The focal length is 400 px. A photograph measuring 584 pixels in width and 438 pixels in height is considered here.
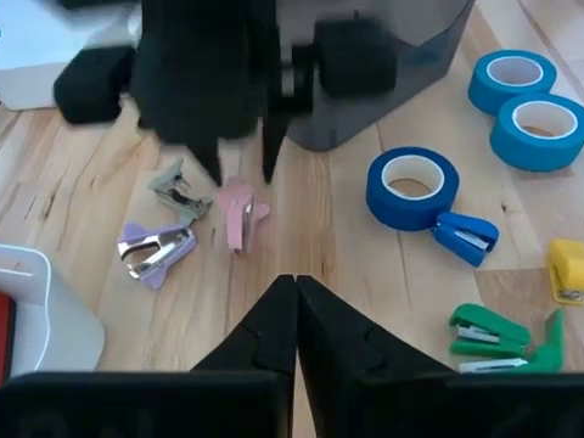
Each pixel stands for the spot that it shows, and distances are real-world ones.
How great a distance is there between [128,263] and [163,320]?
0.06 meters

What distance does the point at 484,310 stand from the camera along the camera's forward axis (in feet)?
0.76

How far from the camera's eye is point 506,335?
8.80 inches

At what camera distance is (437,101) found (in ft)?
1.21

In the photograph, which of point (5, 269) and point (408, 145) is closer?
point (5, 269)

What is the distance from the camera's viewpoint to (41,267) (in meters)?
0.22

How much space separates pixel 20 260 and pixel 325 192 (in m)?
0.22

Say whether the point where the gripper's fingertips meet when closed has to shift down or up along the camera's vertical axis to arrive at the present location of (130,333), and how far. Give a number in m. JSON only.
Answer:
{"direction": "down", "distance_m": 0.059}

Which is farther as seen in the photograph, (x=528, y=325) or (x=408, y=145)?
(x=408, y=145)

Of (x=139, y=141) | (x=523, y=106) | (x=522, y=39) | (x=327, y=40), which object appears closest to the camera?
(x=327, y=40)

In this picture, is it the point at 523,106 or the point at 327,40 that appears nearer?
the point at 327,40

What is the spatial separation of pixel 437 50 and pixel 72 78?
0.953 feet

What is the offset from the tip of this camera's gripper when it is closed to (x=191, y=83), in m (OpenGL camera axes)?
(-0.041, 0.074, -0.044)

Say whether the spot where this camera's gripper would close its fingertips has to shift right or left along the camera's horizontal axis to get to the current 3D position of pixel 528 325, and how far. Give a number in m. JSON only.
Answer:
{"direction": "right", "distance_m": 0.138}

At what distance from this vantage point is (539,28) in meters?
0.42

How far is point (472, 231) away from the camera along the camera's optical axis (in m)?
0.27

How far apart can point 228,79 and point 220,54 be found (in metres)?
0.01

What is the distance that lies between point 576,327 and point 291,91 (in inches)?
8.38

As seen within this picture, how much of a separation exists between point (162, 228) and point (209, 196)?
0.05m

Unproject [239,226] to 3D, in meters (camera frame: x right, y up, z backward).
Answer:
(-0.041, -0.006, -0.298)

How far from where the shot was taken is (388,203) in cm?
28.0

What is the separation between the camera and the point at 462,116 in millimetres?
355

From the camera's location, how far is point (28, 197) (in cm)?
35.4

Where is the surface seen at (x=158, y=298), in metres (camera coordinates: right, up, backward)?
(-0.096, -0.057, -0.276)

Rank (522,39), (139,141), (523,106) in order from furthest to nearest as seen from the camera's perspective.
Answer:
(522,39), (139,141), (523,106)

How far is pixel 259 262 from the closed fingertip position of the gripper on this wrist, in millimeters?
179

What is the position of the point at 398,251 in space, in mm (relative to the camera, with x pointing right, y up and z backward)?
(73, -23, -281)
